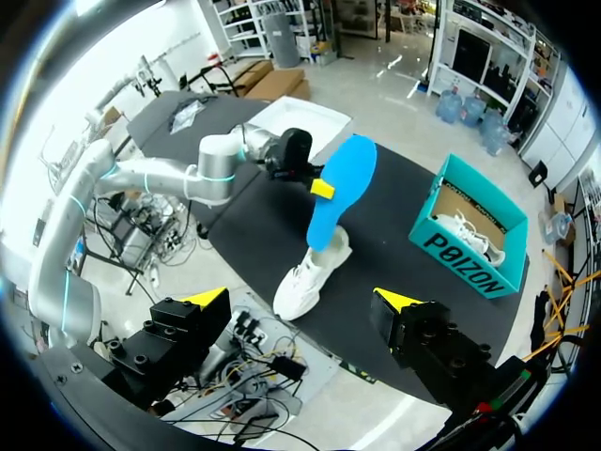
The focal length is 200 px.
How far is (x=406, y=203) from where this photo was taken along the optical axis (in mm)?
605

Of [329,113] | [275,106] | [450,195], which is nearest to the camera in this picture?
[450,195]

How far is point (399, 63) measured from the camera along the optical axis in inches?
97.21

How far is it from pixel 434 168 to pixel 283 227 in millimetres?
1637

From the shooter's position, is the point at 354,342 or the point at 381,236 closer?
the point at 354,342

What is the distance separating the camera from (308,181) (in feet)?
1.206

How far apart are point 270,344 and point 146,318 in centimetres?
134.3

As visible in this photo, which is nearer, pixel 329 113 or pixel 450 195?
pixel 450 195

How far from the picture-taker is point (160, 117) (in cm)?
128.7

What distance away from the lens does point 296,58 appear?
272.4 centimetres

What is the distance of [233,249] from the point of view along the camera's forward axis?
25.06 inches

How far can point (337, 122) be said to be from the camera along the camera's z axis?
0.734 metres

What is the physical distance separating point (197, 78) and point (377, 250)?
531.7 cm

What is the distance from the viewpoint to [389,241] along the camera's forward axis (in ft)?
1.855

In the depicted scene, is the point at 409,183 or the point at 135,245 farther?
the point at 135,245

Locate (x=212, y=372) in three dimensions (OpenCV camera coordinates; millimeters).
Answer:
(-537, 907, 847)

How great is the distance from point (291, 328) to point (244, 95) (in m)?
2.498

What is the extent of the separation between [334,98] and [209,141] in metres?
2.282

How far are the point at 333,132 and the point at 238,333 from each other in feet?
4.051

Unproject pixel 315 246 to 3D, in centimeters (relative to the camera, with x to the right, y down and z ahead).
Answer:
(2.9, 5.3, 41.5)

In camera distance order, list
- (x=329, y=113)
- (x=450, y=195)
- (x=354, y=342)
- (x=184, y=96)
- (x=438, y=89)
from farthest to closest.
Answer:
(x=438, y=89) > (x=184, y=96) > (x=329, y=113) > (x=450, y=195) > (x=354, y=342)

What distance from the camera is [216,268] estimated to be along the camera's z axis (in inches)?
56.50

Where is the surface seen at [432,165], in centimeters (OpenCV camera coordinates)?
(122.1, -52.2, 152.6)
